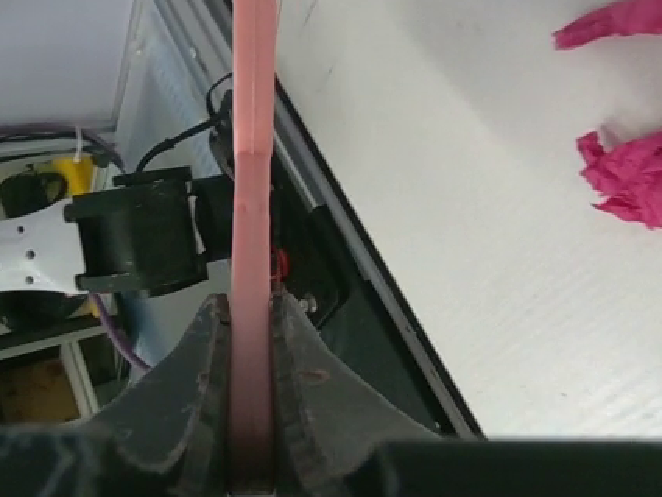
The camera is separated from the spot at <530, 183> by 32 cm.
The range from the camera to the spot at <393, 116> is 39 cm.
In this photo, of the spot at <387, 147> and the spot at <595, 354>, the one closer to the camera is the spot at <595, 354>.
Along the camera's viewing axis, the spot at <464, 359> is 38 cm out.
In this photo, of the spot at <545, 306> and the spot at <438, 250>, the one closer to the camera is the spot at <545, 306>.
distance from the spot at <464, 359> to the spot at <438, 250> is roughly 6 cm
Measured in 3D, the distance from the spot at <545, 306> to the spot at <393, 116> is 14 cm.
